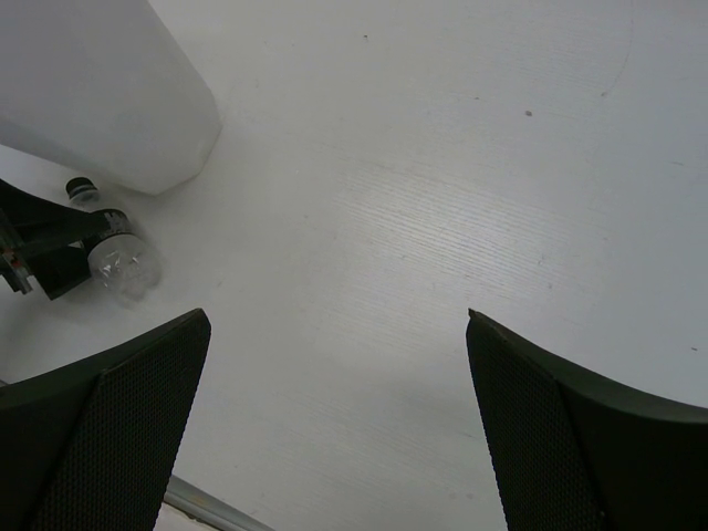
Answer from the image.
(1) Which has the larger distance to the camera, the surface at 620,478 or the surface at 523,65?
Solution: the surface at 523,65
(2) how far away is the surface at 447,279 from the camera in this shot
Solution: 430 mm
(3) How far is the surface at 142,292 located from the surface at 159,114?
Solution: 206 mm
